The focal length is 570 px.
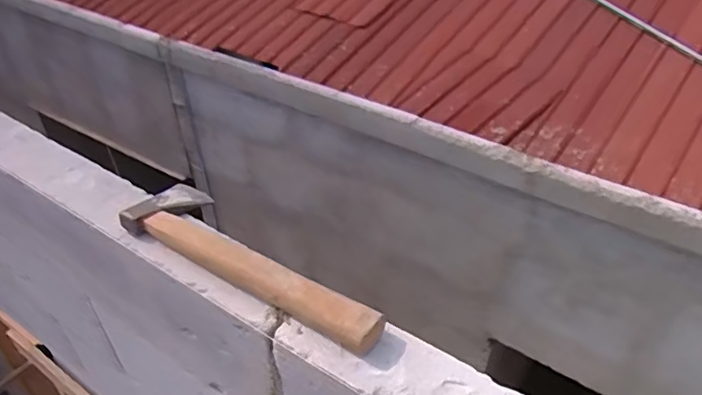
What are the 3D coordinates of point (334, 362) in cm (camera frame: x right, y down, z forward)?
(-1.4, 14.2, 48.3)

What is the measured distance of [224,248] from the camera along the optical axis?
1.859 feet

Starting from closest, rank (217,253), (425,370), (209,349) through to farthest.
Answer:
1. (425,370)
2. (217,253)
3. (209,349)

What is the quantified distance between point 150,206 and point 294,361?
0.822ft

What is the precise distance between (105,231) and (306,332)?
27.2 centimetres

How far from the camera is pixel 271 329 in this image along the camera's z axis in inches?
20.48

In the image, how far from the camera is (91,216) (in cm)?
63.7

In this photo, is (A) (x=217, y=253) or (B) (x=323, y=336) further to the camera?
(A) (x=217, y=253)

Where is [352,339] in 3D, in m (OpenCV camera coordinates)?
(0.001, 0.120, 0.477)

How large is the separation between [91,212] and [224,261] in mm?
198

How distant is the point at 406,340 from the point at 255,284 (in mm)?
152

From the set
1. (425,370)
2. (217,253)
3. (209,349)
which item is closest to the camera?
(425,370)

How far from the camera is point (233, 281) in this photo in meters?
0.55

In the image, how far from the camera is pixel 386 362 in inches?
19.04

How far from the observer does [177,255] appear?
1.948ft

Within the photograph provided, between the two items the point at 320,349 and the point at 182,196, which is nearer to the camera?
the point at 320,349

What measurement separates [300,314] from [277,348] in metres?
0.04

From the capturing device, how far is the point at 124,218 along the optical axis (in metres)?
0.60

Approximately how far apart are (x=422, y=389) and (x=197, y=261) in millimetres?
260

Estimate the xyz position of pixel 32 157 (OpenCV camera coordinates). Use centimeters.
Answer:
(-43.7, -5.5, 75.8)

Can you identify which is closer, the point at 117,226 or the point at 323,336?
the point at 323,336

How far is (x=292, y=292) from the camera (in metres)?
0.51

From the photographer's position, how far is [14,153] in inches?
30.07
